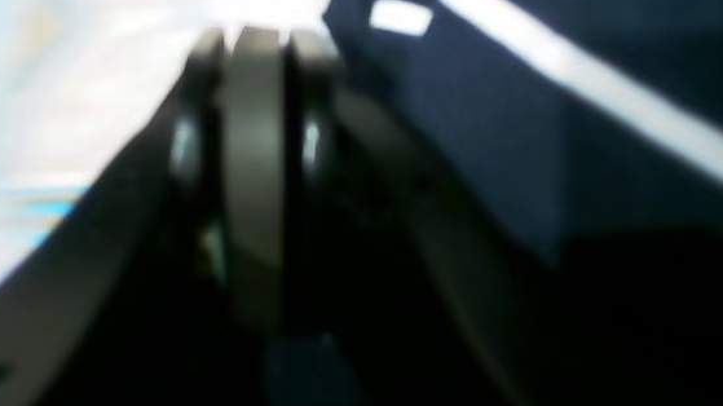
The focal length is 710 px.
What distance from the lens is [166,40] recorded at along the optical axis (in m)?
0.15

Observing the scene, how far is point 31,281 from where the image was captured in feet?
0.22

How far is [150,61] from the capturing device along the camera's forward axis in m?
0.15

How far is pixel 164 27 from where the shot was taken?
0.15 meters

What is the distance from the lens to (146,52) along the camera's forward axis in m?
0.15
